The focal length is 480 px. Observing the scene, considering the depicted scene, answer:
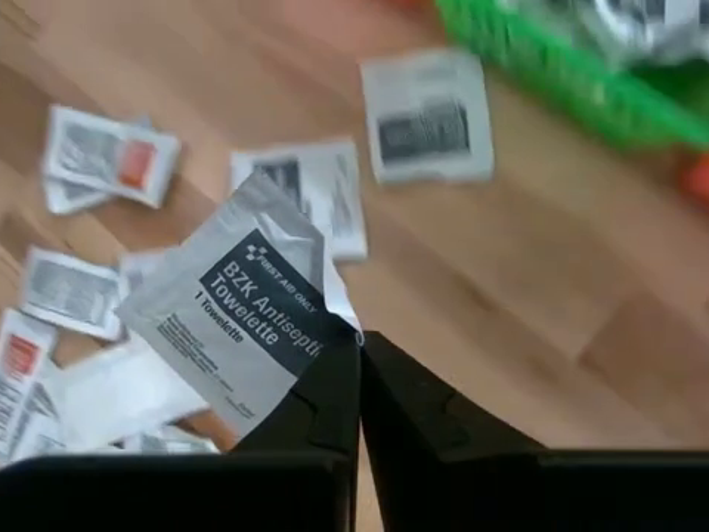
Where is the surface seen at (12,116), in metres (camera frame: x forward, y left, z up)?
(0.233, 0.177, 0.078)

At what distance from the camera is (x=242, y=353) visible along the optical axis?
113 mm

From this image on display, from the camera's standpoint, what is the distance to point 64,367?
0.216 meters

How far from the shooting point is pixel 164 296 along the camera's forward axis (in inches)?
4.45

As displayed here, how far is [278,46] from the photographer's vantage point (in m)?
0.217

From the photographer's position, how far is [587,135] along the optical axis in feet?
0.646

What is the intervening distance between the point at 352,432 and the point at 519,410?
14.8 cm

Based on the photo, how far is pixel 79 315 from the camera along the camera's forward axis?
0.713 feet

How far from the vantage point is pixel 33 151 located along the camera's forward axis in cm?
23.0

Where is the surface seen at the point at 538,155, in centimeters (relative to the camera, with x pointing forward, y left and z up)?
(19.9, -7.4, 4.4)

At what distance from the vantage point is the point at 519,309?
195mm

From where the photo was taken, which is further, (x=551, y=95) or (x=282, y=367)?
(x=551, y=95)

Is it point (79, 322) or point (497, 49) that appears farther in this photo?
point (79, 322)

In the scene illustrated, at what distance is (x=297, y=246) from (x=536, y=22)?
11.0 cm

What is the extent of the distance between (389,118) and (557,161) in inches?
2.76

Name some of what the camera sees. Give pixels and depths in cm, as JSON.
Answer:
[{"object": "white towelette packet", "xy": [238, 303], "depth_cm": 11.2}, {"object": "green basket", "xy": [575, 67], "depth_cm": 15.6}]

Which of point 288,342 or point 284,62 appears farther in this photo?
point 284,62

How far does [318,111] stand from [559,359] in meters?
0.143
